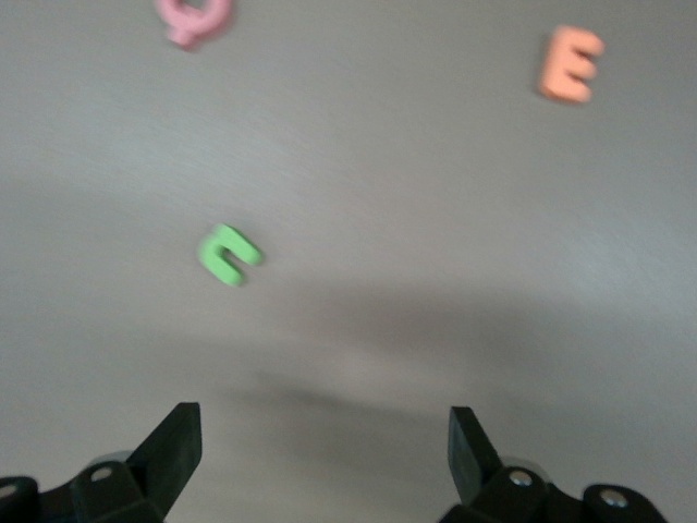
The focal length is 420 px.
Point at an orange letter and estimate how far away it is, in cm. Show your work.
Pixel: (572, 44)
Endpoints: (547, 58), (594, 70)
Apparent size = √((594 − 547)² + (70 − 58)²) = 49 px
Real size ≈ 2.4 cm
Distance = focal length × real size / apparent size = 420 × 2.4 / 49 = 20.6 cm
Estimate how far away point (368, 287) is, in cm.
21.7
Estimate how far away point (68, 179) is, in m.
0.212
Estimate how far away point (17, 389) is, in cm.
21.9
